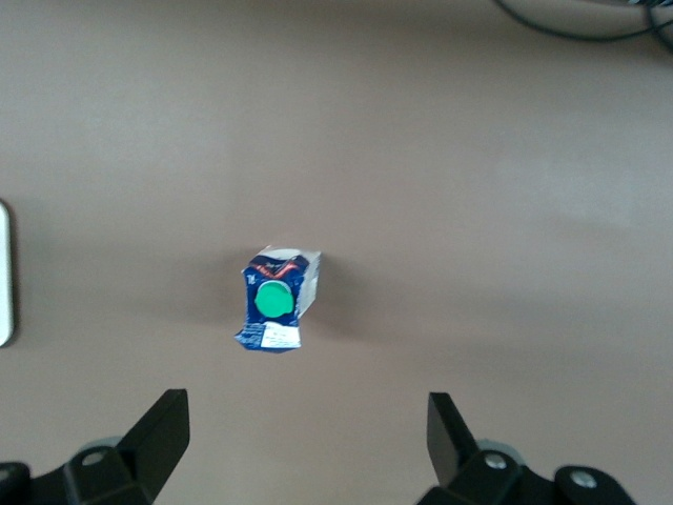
Judging by eye, the green cap at pixel (274, 300) is 372 mm from the camera.
The horizontal offset in the image from the tool tip to the green cap at pixel (274, 300) is 46 mm to the left.
